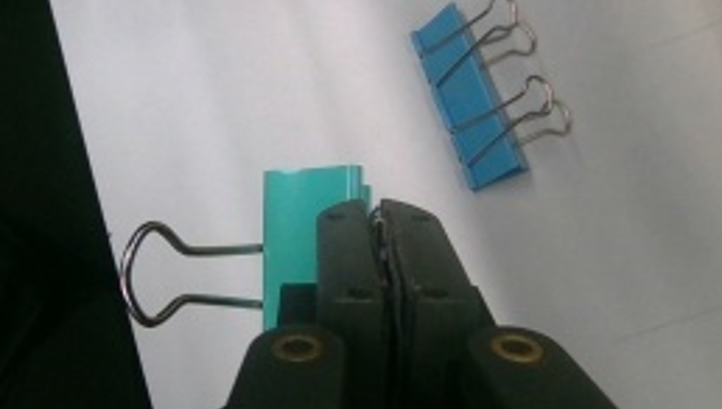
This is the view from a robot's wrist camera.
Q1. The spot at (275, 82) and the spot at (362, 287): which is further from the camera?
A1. spot at (275, 82)

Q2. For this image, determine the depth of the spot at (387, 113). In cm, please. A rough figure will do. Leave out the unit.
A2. 30

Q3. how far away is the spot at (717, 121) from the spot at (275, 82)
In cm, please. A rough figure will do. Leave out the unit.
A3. 21

